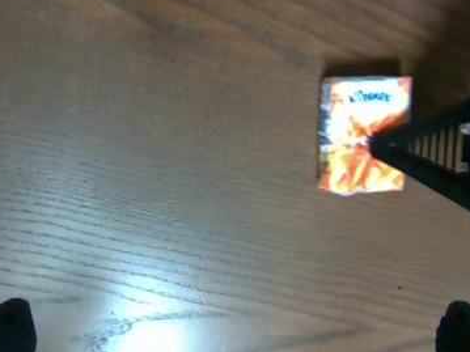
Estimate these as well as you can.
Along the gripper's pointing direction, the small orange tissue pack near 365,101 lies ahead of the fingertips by 0.187 m.
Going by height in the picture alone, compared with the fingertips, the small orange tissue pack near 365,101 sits higher.
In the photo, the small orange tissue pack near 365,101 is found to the right of the gripper.
